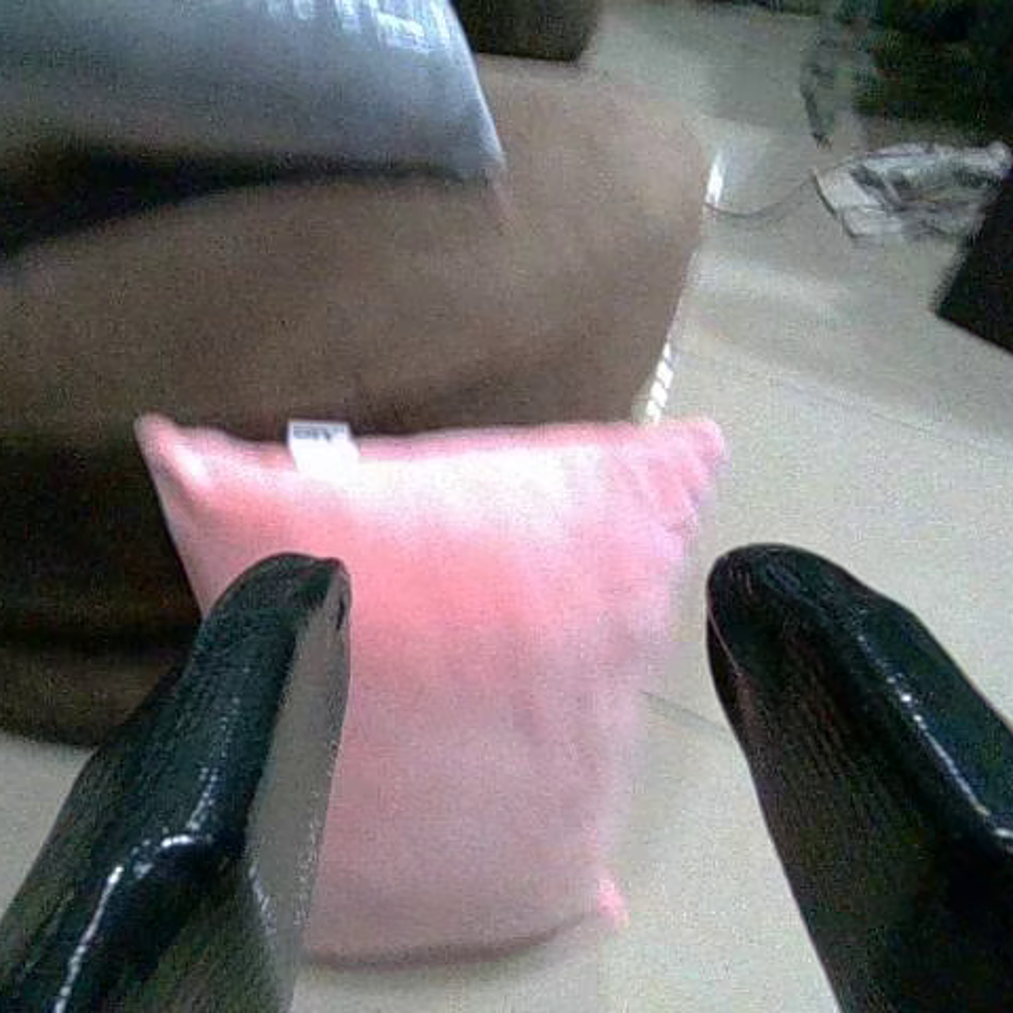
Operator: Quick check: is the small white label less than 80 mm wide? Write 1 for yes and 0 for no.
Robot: 1
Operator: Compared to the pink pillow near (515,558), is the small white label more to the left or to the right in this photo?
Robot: left
